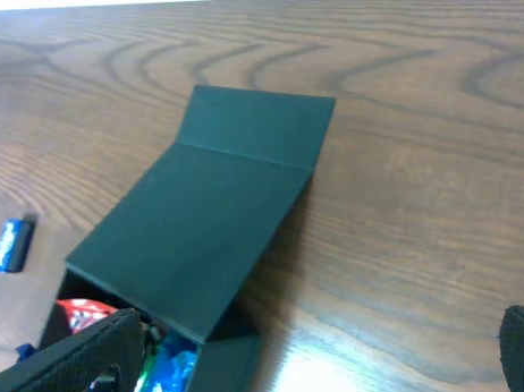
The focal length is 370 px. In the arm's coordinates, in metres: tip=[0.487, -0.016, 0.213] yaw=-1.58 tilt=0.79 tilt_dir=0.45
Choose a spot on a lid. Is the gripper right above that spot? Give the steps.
Lid: at (169, 253)
Spot straight below the gripper: (432, 314)
Offset right in the picture ≈ -0.226 m
Offset up in the picture ≈ 0.052 m
Picture right, in the arm's axes = (cos(yaw), sin(yaw)) = (cos(-1.58), sin(-1.58)) = (-0.009, -1.000)
Picture up, in the arm's axes = (-sin(yaw), cos(yaw)) = (1.000, -0.009)
Move = offset right × picture right + offset up × picture up = -0.226 × (-0.009, -1.000) + 0.052 × (1.000, -0.009) = (0.054, 0.226) m
Goal = tip + move = (0.487, -0.016) + (0.054, 0.226) = (0.541, 0.210) m
Length of the move = √(0.054² + 0.226²) = 0.232 m
Lined up (within 0.02 m)? 0.232 ≥ 0.02, so no
